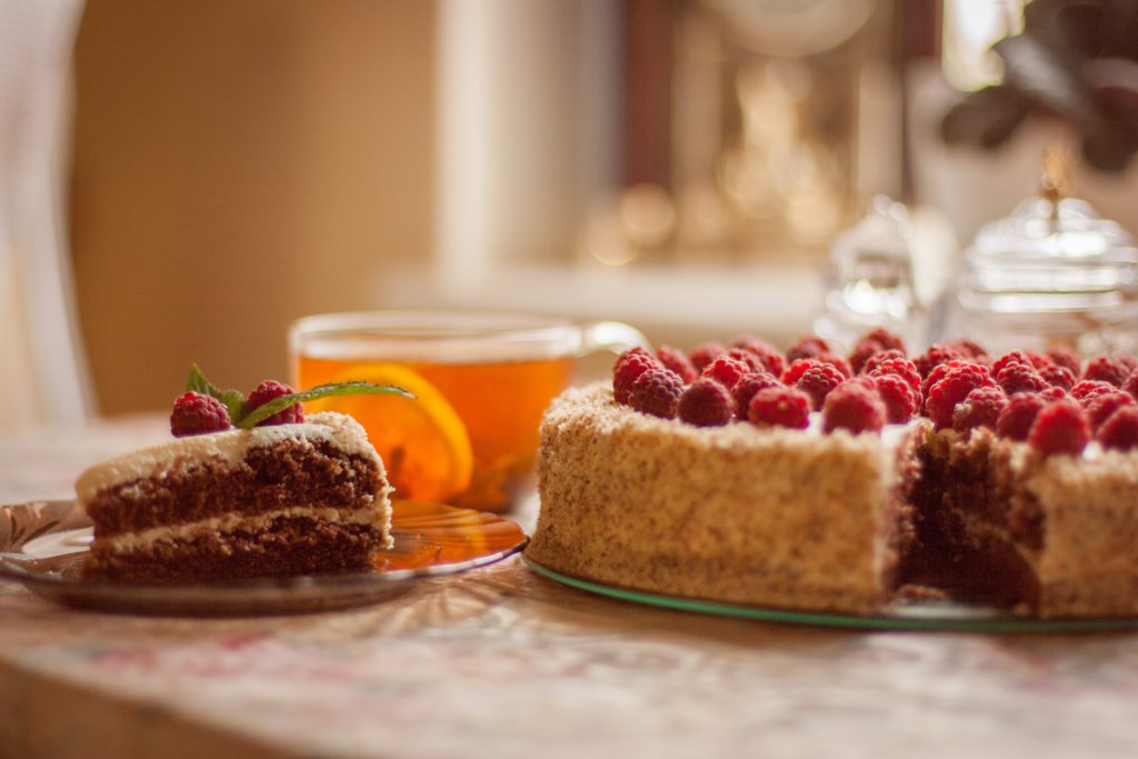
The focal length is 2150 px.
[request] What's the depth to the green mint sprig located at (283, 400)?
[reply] 0.683 m or so.
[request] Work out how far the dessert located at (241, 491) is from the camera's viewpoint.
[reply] Roughly 0.677 m.
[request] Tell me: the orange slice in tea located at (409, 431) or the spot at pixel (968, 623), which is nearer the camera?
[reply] The spot at pixel (968, 623) is in front.
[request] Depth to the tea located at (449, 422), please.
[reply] Its depth is about 0.777 m.
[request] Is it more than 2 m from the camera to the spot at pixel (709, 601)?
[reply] No
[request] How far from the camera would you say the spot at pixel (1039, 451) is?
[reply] I'd say 0.623 m.
